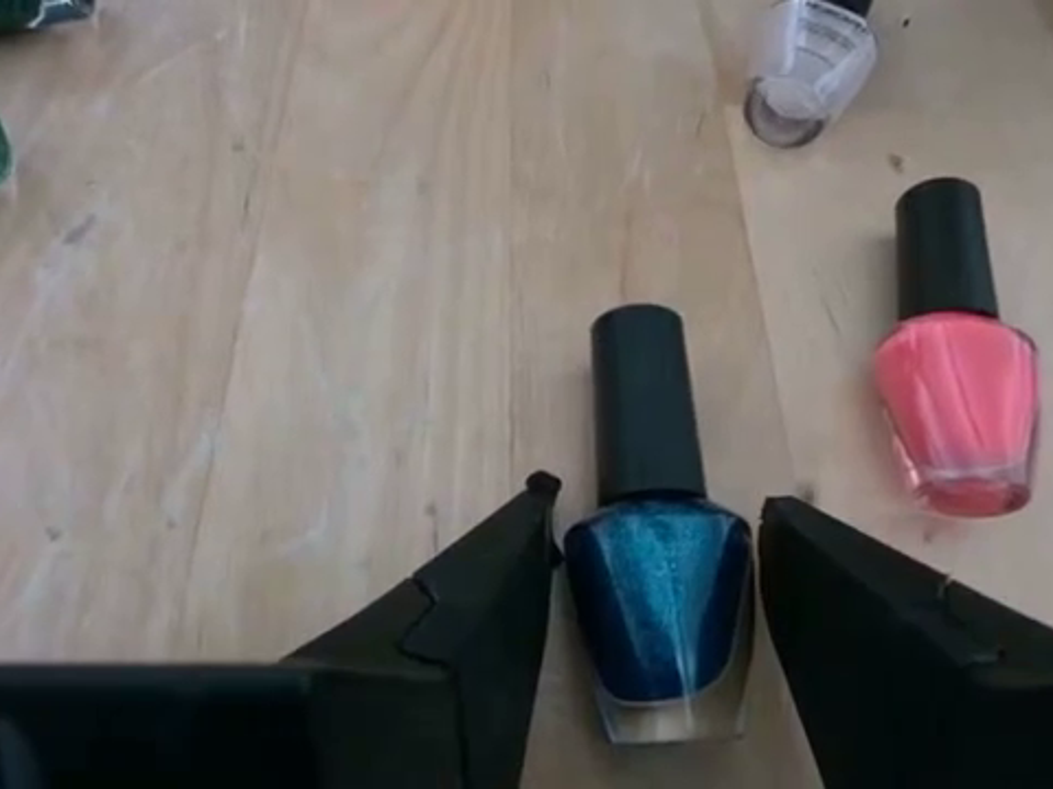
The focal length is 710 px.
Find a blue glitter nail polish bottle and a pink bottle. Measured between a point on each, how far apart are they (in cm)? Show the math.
Blue glitter nail polish bottle: pixel (661, 546), depth: about 9.4 cm
Pink bottle: pixel (955, 360), depth: about 11.0 cm
Offset in the image plane: about 5.4 cm
Depth offset = 11.0 - 9.4 = 1.6 cm
Straight-line distance = sqrt(offset in the image plane^2 + depth offset^2) = sqrt(5.4^2 + 1.6^2) = 5.6 cm
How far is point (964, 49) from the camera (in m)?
0.172
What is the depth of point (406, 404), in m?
0.119
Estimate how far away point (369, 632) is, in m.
0.064
